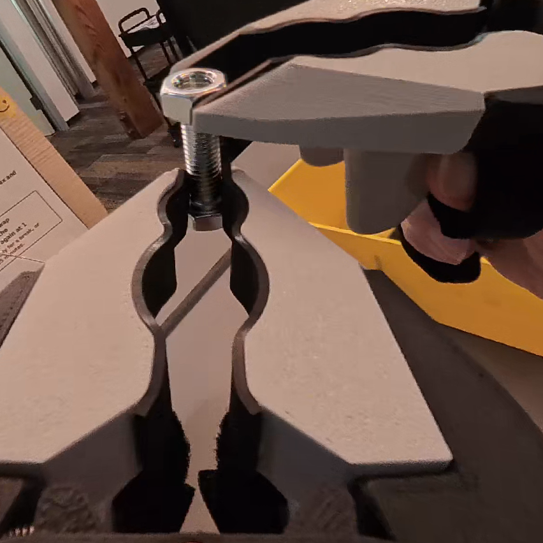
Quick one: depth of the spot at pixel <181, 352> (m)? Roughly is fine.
roughly 0.56 metres
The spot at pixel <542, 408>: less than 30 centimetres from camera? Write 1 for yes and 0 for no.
0
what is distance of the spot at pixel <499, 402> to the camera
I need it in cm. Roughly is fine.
roughly 8 centimetres
